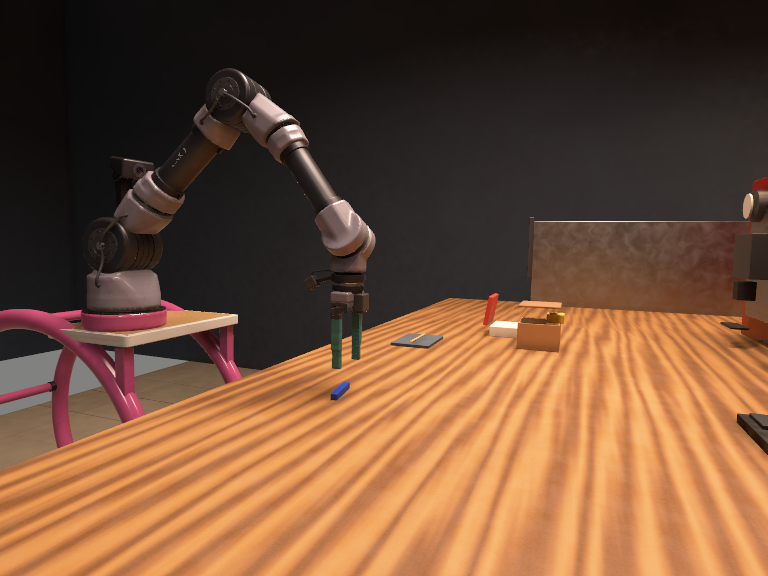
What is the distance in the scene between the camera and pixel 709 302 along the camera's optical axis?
7.779ft

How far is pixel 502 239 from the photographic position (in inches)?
150.29

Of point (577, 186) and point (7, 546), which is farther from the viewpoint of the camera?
point (577, 186)

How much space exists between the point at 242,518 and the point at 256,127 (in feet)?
2.440

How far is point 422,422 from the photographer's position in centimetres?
84.4

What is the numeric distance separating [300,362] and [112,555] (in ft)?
2.601

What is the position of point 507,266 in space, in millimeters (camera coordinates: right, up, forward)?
(957, 167, 3818)

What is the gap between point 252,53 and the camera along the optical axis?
4500 mm

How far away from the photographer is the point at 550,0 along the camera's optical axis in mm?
3575

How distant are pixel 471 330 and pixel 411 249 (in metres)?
2.338

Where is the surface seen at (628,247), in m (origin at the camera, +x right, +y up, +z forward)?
(1.231, 0.204, 2.480)

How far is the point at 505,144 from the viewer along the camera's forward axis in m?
3.759

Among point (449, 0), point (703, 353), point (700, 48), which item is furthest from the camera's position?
point (449, 0)

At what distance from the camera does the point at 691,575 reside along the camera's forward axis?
1.501 feet

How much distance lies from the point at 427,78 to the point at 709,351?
313.9 cm

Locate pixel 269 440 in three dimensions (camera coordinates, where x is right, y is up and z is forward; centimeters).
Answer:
(-17.5, -23.3, 75.4)

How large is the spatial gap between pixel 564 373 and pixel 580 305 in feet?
4.944

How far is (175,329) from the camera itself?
117.3 centimetres

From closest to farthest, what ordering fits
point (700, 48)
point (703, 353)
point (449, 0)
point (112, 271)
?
point (112, 271)
point (703, 353)
point (700, 48)
point (449, 0)

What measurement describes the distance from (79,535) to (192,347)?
15.726ft

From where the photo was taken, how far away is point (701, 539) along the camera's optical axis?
51.5 cm

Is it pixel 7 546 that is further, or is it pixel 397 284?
pixel 397 284

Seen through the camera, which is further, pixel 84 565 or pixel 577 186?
pixel 577 186
